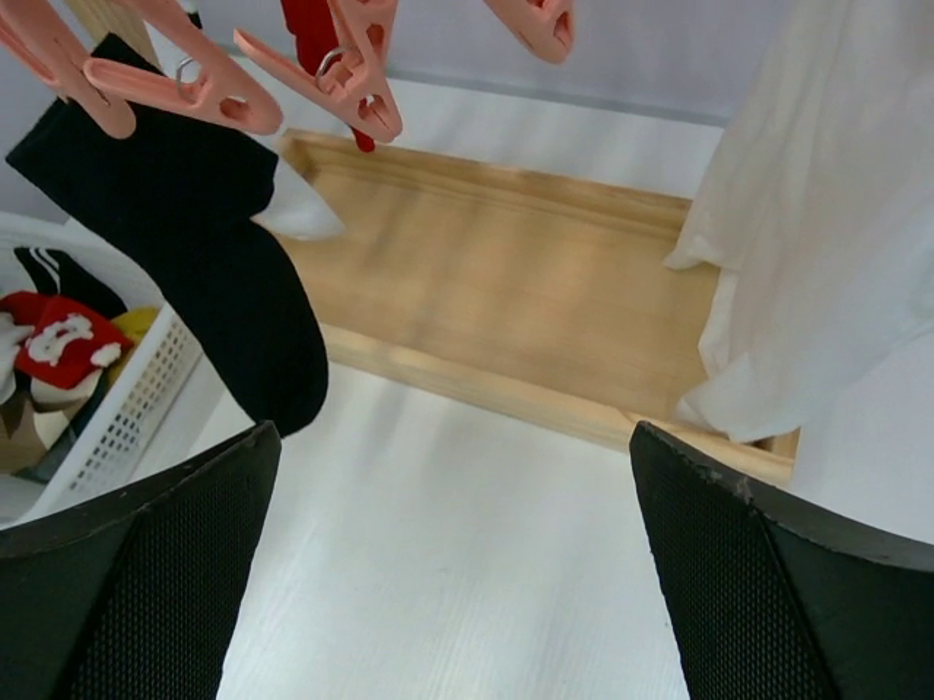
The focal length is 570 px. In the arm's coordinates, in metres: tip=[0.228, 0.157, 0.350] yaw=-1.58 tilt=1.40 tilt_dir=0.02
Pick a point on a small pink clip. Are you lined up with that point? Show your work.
Small pink clip: pixel (348, 86)
Spot straight below the gripper: (524, 596)
Error right in the image ≈ -0.037 m
Error up in the image ≈ 0.126 m
Image right, in the arm's axes = (cos(yaw), sin(yaw)) = (cos(-1.58), sin(-1.58)) = (-0.009, -1.000)
Image up, in the arm's axes = (-sin(yaw), cos(yaw)) = (1.000, -0.009)
Move = error right · image right + error up · image up = -0.037 · (-0.009, -1.000) + 0.126 · (1.000, -0.009) = (0.126, 0.036) m
New position = tip + move = (0.228, 0.157) + (0.126, 0.036) = (0.354, 0.193) m
Length of the move = √(0.126² + 0.036²) = 0.131 m
Lined up (within 0.02 m)? 0.131 ≥ 0.02, so no
